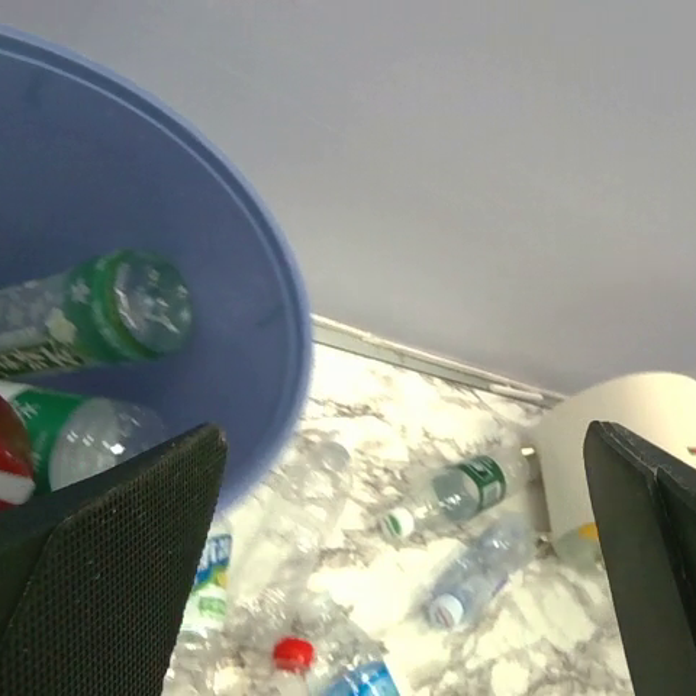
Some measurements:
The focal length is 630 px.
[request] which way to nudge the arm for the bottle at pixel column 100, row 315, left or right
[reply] left
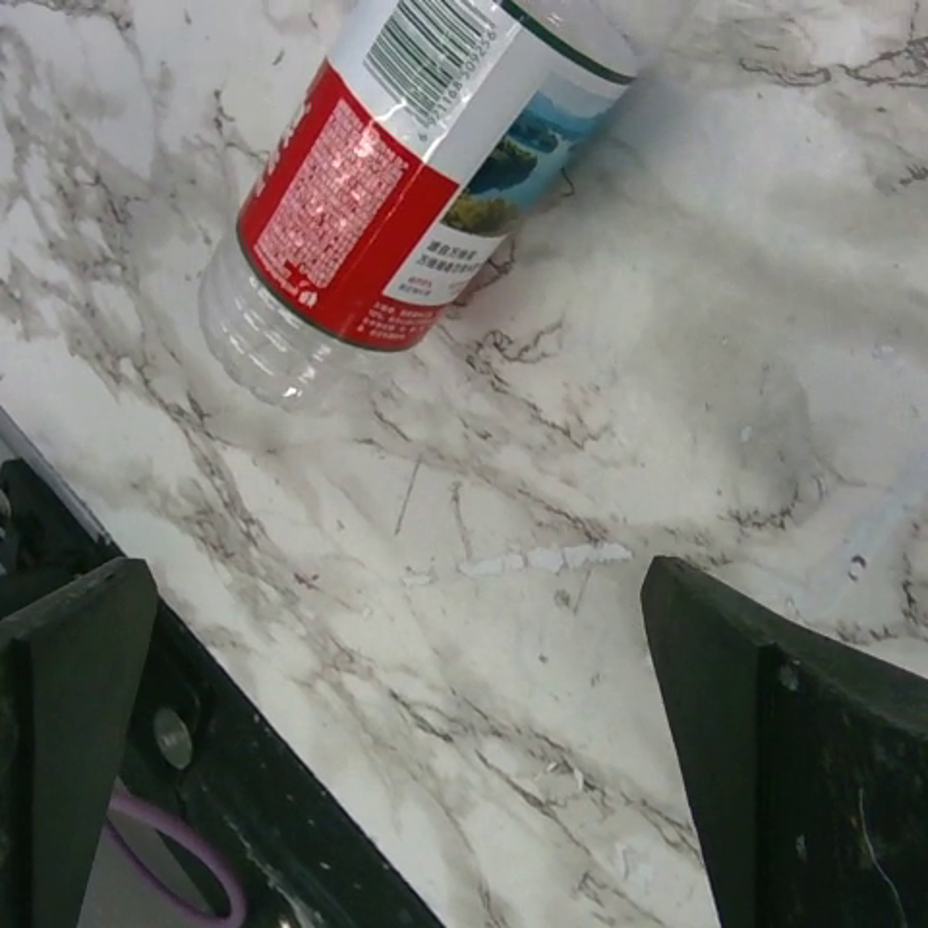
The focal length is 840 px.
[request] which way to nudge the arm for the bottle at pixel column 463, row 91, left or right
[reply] right
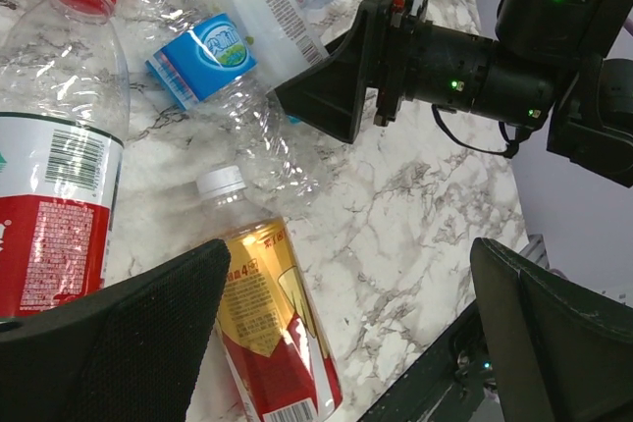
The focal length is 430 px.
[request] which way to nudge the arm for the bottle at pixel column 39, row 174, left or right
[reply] left
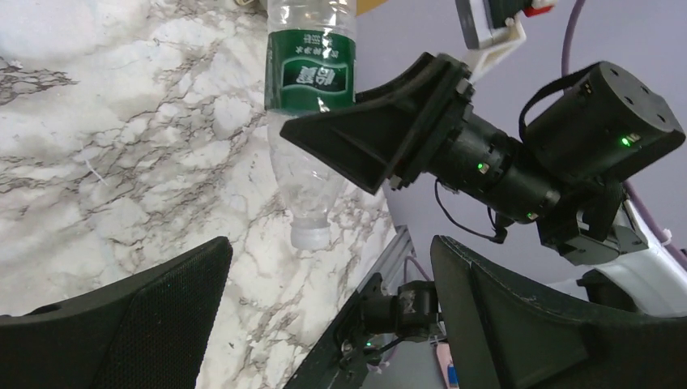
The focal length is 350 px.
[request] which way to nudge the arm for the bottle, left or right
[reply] left
